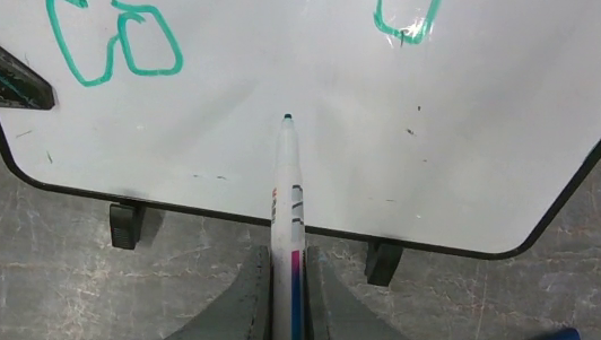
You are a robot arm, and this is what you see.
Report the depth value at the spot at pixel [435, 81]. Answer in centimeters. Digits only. 21.3
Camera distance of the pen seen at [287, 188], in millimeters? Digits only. 157
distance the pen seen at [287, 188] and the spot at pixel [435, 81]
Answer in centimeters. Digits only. 9.4
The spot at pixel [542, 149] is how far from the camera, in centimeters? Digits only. 23.0
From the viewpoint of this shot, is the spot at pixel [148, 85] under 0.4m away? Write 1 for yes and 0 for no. 1
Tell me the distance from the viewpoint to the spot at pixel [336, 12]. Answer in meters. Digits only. 0.197
